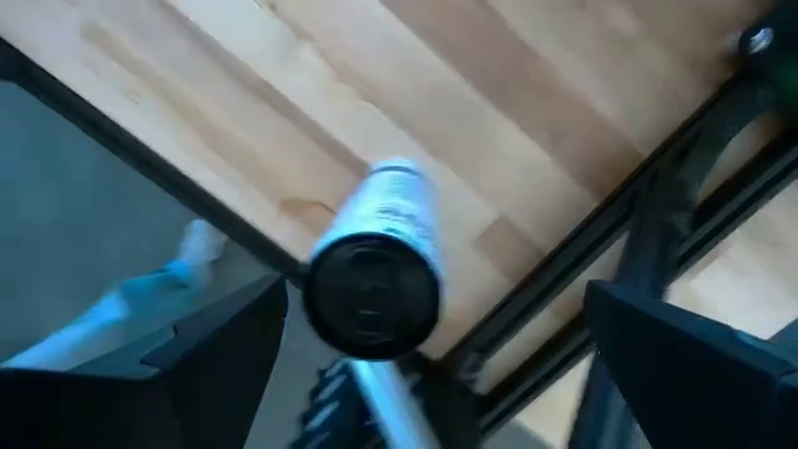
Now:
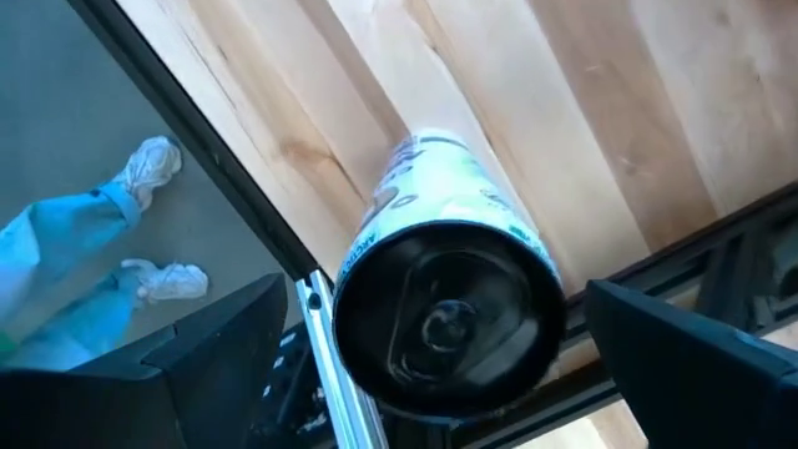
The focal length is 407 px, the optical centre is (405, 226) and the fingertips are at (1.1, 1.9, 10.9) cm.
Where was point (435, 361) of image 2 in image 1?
[371, 321]
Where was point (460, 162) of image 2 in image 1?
[386, 186]
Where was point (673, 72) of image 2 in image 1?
[560, 55]
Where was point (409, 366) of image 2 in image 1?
[357, 328]
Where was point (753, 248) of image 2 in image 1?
[666, 178]
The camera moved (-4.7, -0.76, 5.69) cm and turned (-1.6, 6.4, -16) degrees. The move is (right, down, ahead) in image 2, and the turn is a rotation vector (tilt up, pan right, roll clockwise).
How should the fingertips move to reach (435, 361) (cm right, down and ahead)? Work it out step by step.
In image 1: (371, 321)
Lens distortion: small
With the camera's turn undone = (371, 321) rotated by (1.6, -6.4, 16) degrees = (302, 291)
Disparity in x = 302 - 435 = -133 px
Pixels from centre = 302 - 405 = -103 px
Depth = (focal length × move right - pixels from centre × move ahead) / disparity = (407 × (-4.7) - (-103) × 5.69) / (-133) = (-1912.9 - (-586.07)) / (-133) = -1326.83 / (-133) = 10.0 cm
Right of the camera = (x - centre x) × depth / focal length = (435 - 405) × 10.0 / 407 = 0.7 cm
Down from the camera = (y - centre y) × depth / focal length = (361 - 226) × 10.0 / 407 = 3.3 cm
Offset = (right, down, depth) - fingertips = (0.7, 3.3, 10.0) - (1.1, 1.9, 10.9) = (-0.4, 1.4, -0.9) cm
Would closing now pinch that exact spot? maybe
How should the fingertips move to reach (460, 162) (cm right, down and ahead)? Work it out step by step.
In image 1: (386, 186)
Lens distortion: small
With the camera's turn undone = (386, 186) rotated by (1.6, -6.4, 16) degrees = (354, 164)
Disparity in x = 354 - 460 = -106 px
Pixels from centre = 354 - 405 = -51 px
Depth = (focal length × move right - pixels from centre × move ahead) / disparity = (407 × (-4.7) - (-51) × 5.69) / (-106) = (-1912.9 - (-290.19)) / (-106) = -1622.71 / (-106) = 15.3 cm
Right of the camera = (x - centre x) × depth / focal length = (460 - 405) × 15.3 / 407 = 2.1 cm
Down from the camera = (y - centre y) × depth / focal length = (162 - 226) × 15.3 / 407 = -2.4 cm
Offset = (right, down, depth) - fingertips = (2.1, -2.4, 15.3) - (1.1, 1.9, 10.9) = (1.0, -4.3, 4.4) cm
Would closing now pinch that exact spot? no
